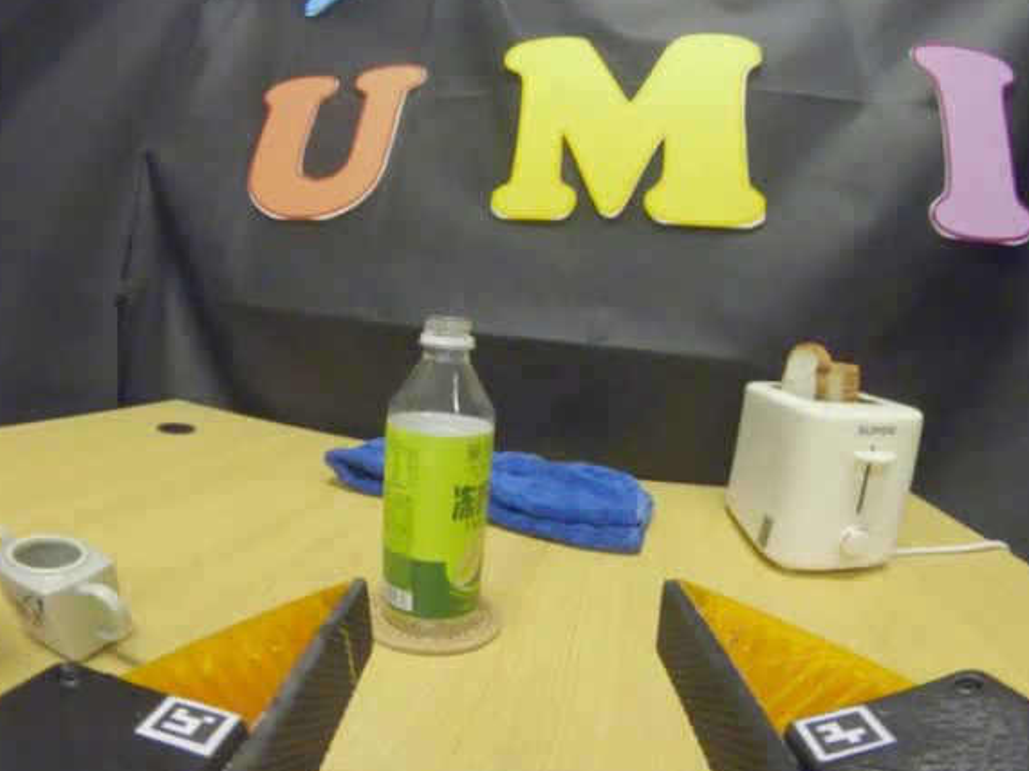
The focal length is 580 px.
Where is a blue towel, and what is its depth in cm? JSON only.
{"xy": [573, 504], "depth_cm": 51.2}
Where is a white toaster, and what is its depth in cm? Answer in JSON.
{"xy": [822, 463], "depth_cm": 40.5}
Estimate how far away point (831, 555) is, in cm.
39.9
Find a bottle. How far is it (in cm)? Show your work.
Pixel: (437, 414)
Edge pixels: (385, 474), (488, 477)
Span in pixels = √((488 - 385)² + (477 - 474)²) = 103 px
Physical span ≈ 5.6 cm
Distance = focal length × physical span / span in pixels = 580 × 5.6 / 103 = 31.5 cm
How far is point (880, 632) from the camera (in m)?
0.300
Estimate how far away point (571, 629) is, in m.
0.336
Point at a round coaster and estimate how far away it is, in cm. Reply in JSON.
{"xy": [428, 643], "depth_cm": 29.6}
